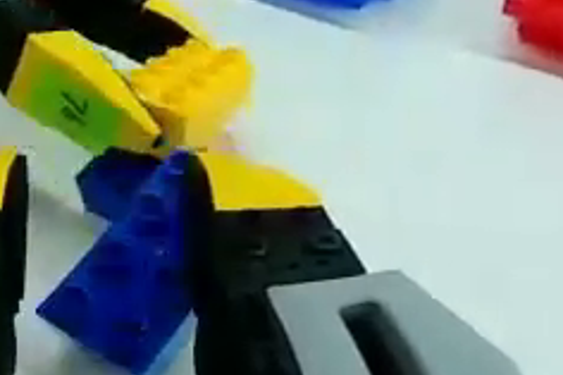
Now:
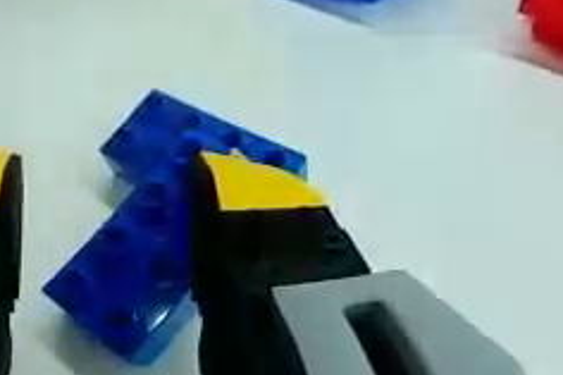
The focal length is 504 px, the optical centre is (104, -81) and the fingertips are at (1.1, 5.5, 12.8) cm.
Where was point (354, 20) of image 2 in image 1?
[341, 25]
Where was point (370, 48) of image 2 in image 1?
[358, 52]
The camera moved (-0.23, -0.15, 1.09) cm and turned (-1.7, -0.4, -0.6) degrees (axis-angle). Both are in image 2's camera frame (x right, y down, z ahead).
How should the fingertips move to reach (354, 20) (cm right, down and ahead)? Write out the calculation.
In image 1: (341, 25)
Lens distortion: too large to triangulate
Depth ≈ 26.8 cm
Right of the camera ≈ 14.8 cm
Down from the camera ≈ 5.9 cm
From the fingertips = (right, down, depth) − fingertips = (14.8, 5.9, 26.8) − (1.1, 5.5, 12.8) = (13.7, 0.4, 14.0) cm
Between the fingers? no
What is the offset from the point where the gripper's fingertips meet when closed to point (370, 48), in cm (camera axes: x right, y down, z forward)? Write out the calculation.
In image 1: (358, 52)
Lens distortion: too large to triangulate
Depth ≈ 23.8 cm
Right of the camera ≈ 14.4 cm
Down from the camera ≈ 7.0 cm
From the fingertips = (right, down, depth) − fingertips = (14.4, 7.0, 23.8) − (1.1, 5.5, 12.8) = (13.3, 1.5, 11.0) cm
Between the fingers? no
